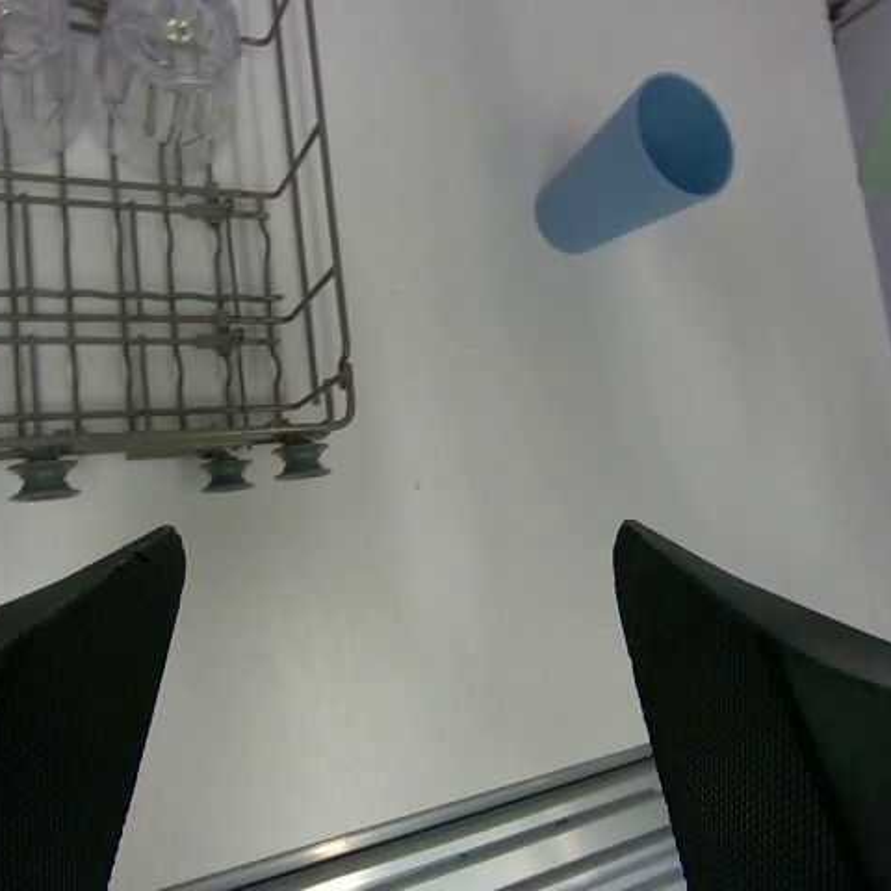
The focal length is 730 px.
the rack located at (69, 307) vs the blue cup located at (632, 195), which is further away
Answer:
It's the blue cup.
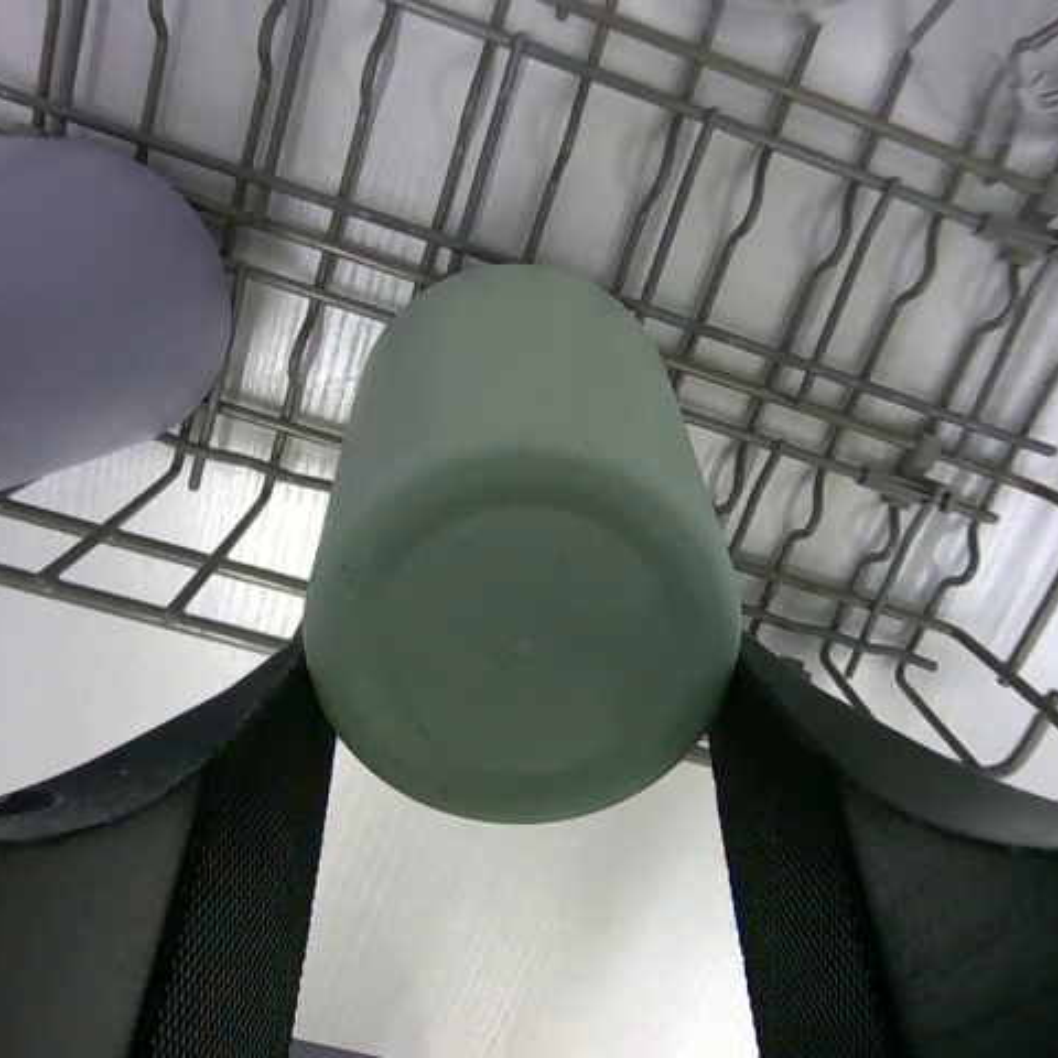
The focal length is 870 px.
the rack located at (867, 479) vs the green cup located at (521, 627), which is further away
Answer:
It's the rack.
